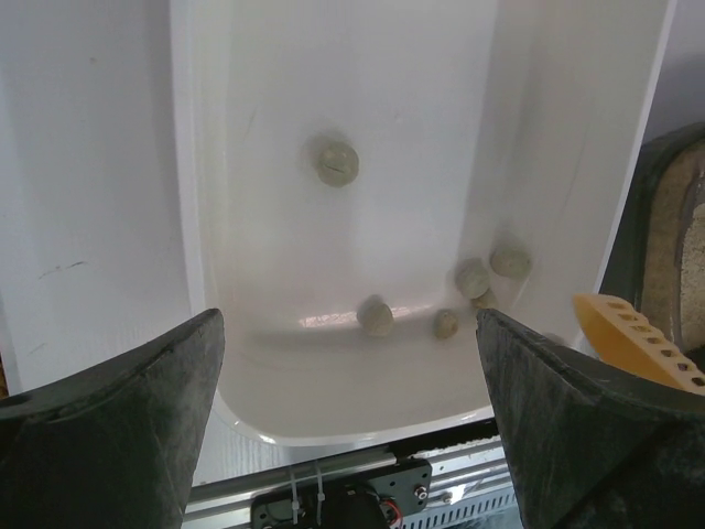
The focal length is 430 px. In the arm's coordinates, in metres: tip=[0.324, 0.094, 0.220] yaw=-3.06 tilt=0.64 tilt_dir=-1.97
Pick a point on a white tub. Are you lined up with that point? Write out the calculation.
White tub: pixel (490, 115)
Spot straight below the gripper: (266, 213)
Error right in the image ≈ 0.201 m
Error up in the image ≈ 0.072 m
Image right, in the arm's axes = (cos(yaw), sin(yaw)) = (cos(-3.06), sin(-3.06)) = (-0.997, -0.082)
Image up, in the arm's axes = (-sin(yaw), cos(yaw)) = (0.082, -0.997)
Move = error right × image right + error up × image up = 0.201 × (-0.997, -0.082) + 0.072 × (0.082, -0.997) = (-0.194, -0.088) m
Target = tip + move = (0.324, 0.094) + (-0.194, -0.088) = (0.130, 0.006) m
Distance to move = √((-0.194)² + (-0.088)²) = 0.213 m
Lined up (within 0.02 m)? 0.213 ≥ 0.02, so no
